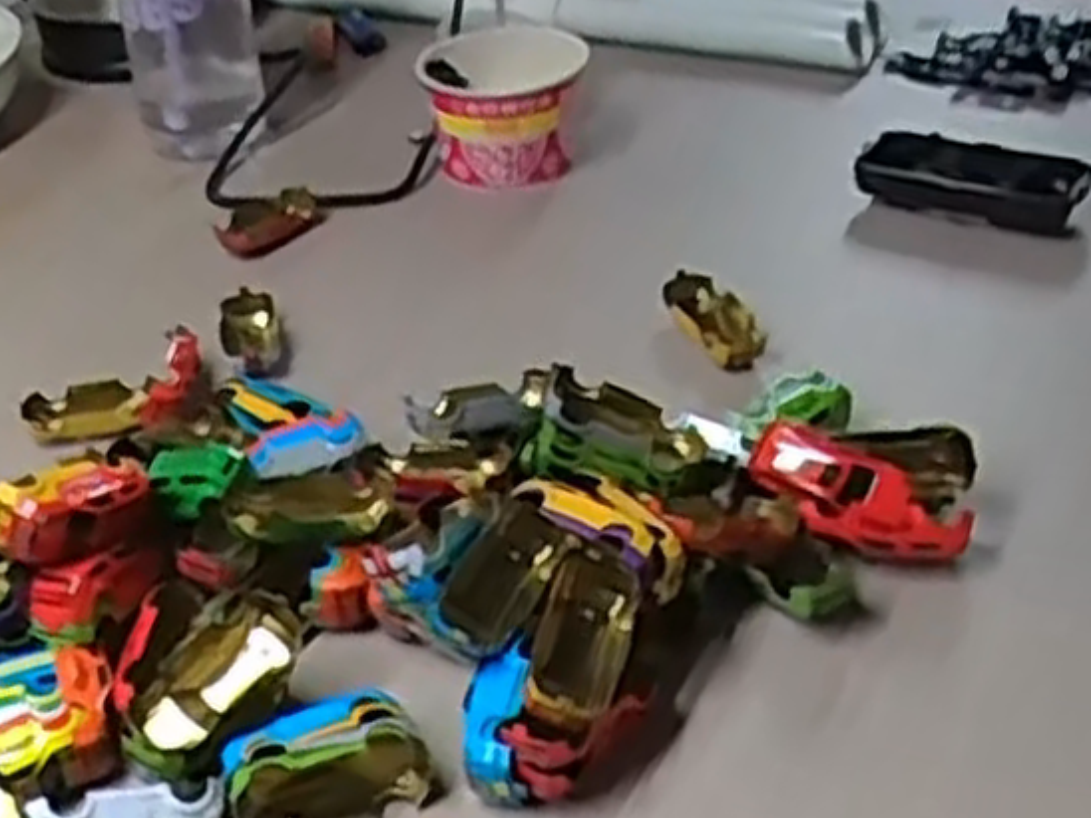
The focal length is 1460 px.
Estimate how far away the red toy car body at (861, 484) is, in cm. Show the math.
Edge pixels: (748, 453), (970, 542)
Physical size ≈ 9.0 cm
Apparent size = √((970 − 748)² + (542 − 453)²) = 239 px
Distance = focal length × physical size ÷ apparent size = 1460 × 9.0 ÷ 239 = 55.0 cm
